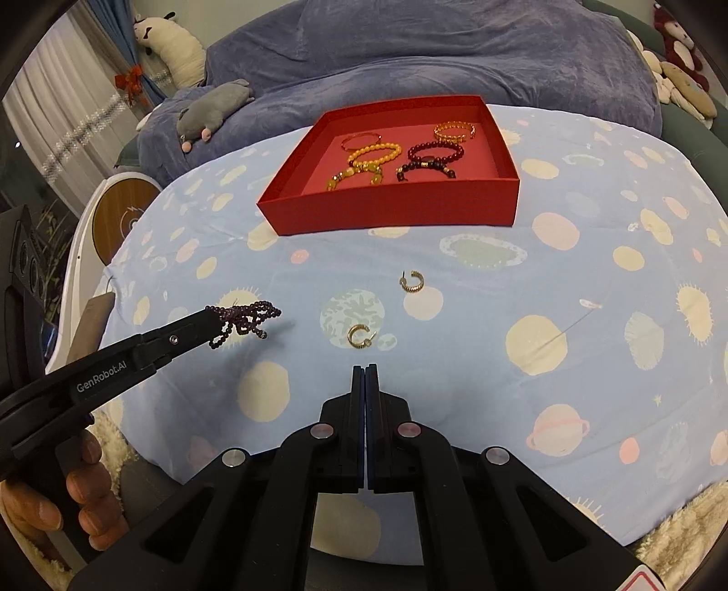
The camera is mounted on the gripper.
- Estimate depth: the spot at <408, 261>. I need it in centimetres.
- Estimated at 22.8 centimetres.
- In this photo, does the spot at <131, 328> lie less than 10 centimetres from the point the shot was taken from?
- no
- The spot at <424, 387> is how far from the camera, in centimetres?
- Looks like 17.2 centimetres.
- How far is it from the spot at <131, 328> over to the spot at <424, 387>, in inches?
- They're about 15.3 inches apart.
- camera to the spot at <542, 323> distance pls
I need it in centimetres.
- The spot at <542, 323> sits about 16.9 centimetres away.
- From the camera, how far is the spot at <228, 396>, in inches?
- Around 8.1 inches.
